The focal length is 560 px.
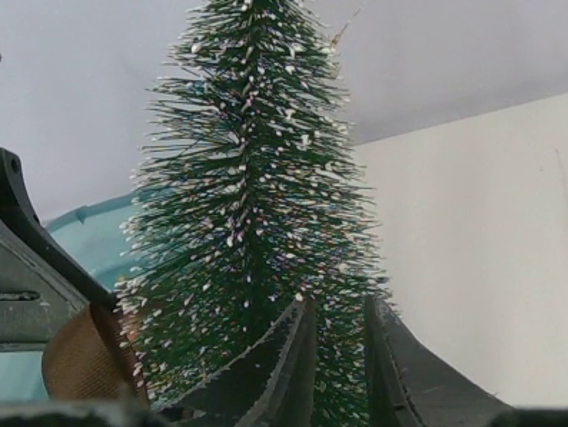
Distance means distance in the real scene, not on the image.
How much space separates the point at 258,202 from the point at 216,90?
0.032 meters

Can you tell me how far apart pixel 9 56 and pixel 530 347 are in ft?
2.284

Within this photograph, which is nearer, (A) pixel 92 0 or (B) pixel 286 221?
(B) pixel 286 221

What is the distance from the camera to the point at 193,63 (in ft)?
0.504

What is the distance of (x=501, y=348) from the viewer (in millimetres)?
433

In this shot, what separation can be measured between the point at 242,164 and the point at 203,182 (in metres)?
0.012

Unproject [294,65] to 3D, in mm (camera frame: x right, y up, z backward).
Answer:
(3, 41, -158)

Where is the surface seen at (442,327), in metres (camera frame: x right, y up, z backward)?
(0.138, -0.099, -0.472)

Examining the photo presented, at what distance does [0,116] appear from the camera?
2.710 ft

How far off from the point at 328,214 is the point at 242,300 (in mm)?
36

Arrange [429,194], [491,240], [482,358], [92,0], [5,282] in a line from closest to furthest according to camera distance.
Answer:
[5,282] < [482,358] < [491,240] < [429,194] < [92,0]

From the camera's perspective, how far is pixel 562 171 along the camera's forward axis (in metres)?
0.531

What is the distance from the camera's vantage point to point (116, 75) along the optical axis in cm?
73.7

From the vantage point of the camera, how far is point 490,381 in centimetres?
41.9

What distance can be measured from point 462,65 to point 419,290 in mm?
280

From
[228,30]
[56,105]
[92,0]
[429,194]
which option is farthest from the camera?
[56,105]

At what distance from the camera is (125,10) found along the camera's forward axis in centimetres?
66.9

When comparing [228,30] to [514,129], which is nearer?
[228,30]

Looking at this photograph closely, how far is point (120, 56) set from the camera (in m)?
0.716

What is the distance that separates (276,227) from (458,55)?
0.532 metres

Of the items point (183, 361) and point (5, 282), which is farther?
point (5, 282)

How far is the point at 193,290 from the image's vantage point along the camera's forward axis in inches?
6.35

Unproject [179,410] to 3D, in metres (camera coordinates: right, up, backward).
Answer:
(-0.014, -0.027, -0.077)
